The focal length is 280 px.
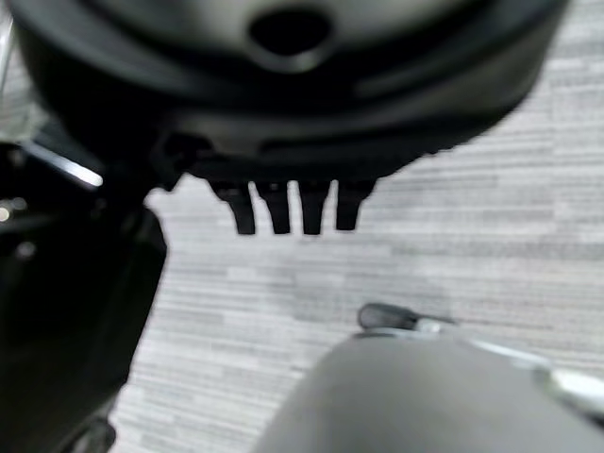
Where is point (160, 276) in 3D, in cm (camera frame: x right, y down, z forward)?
(-3.2, 0.9, 6.5)

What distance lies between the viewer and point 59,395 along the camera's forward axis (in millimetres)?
43

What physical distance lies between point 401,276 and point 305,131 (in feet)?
1.797

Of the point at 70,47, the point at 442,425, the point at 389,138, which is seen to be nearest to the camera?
the point at 70,47

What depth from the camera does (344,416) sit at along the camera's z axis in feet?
0.363

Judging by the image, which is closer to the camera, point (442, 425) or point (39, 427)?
point (39, 427)

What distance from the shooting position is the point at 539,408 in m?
0.121

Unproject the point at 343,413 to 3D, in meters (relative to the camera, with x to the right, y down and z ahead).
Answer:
(0.017, 0.071, 0.113)

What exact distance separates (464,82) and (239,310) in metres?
0.659

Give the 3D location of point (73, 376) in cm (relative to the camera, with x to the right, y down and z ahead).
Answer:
(-3.6, 2.2, 4.5)

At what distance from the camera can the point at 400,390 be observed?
12.1 centimetres

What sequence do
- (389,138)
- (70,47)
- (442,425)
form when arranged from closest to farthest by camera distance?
(70,47)
(389,138)
(442,425)

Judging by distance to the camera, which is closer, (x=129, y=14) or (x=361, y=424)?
(x=129, y=14)

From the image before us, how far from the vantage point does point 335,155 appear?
5.7 cm

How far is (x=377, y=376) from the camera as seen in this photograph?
0.134 m

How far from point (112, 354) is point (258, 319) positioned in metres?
0.612

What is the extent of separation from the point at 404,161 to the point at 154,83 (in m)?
0.051

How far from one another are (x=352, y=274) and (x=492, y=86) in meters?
0.546

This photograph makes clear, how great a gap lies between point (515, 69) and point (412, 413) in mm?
112

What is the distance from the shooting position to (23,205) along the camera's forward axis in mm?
40

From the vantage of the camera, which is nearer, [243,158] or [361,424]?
[243,158]

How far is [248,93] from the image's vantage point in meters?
0.043

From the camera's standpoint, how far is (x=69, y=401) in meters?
0.045
